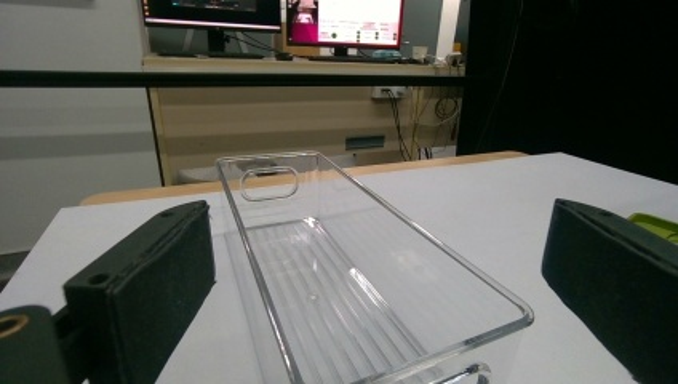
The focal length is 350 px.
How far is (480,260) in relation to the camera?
0.31 meters

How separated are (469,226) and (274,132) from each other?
127.3cm

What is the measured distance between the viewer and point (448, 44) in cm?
369.6

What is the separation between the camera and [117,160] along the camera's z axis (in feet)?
4.22

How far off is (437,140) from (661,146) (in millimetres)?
961

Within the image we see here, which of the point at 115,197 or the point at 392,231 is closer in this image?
the point at 392,231

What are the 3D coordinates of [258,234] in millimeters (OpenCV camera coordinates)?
(-79, 41, 334)

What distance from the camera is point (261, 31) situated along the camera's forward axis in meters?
1.72

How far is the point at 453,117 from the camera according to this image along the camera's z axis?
1879 mm

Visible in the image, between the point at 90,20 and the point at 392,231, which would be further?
the point at 90,20

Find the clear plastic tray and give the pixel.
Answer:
(336, 271)

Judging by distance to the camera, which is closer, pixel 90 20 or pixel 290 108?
pixel 90 20

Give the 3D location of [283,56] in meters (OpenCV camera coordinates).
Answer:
(-0.246, -0.591, 1.515)

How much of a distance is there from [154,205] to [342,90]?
129.9cm

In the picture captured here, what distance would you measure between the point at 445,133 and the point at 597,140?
74.4 centimetres

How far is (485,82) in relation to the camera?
1484mm

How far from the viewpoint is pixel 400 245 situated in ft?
0.72

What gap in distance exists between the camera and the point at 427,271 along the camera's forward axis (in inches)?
7.68
